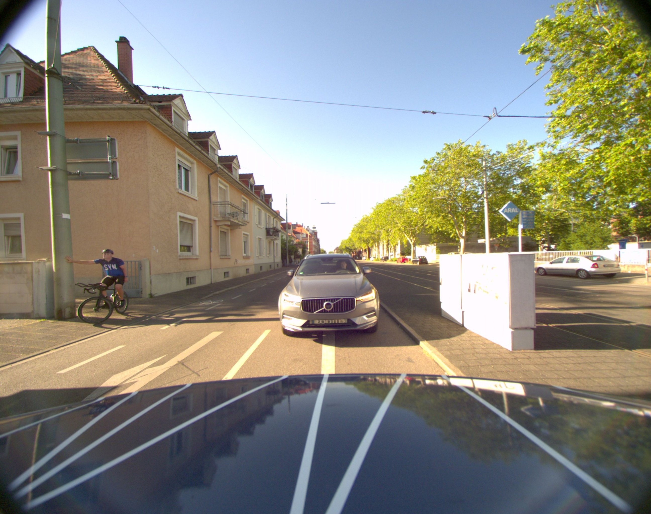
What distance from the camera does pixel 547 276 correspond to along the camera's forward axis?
16.3m

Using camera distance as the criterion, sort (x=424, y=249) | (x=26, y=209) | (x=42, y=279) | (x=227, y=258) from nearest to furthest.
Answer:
(x=42, y=279) → (x=26, y=209) → (x=227, y=258) → (x=424, y=249)

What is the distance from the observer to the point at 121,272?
21.6 feet

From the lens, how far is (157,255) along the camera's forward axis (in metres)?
9.76

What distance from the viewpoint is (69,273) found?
6.01 metres

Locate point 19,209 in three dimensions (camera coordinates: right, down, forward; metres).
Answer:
(-12.40, -2.03, 9.22)

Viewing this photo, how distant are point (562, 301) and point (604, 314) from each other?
1743 mm

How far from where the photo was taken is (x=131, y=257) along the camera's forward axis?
9.25m

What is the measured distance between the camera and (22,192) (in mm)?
9208

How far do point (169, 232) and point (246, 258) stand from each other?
9.61 meters

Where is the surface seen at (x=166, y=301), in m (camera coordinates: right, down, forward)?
(-6.52, 1.70, 9.33)

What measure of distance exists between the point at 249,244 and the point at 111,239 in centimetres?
1183

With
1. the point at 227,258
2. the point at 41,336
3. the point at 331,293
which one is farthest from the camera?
the point at 227,258

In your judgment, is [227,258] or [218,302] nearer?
[218,302]

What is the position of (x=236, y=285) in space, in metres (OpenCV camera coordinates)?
(-5.55, 1.58, 14.02)

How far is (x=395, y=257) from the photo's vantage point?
6932cm

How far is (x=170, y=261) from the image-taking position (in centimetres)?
1049

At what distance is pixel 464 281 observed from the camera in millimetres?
4243

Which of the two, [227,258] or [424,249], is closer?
[227,258]

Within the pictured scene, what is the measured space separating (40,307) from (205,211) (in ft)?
28.7

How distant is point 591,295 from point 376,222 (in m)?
52.3

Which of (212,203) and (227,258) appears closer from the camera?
(212,203)

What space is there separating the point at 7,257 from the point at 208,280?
7.64 meters
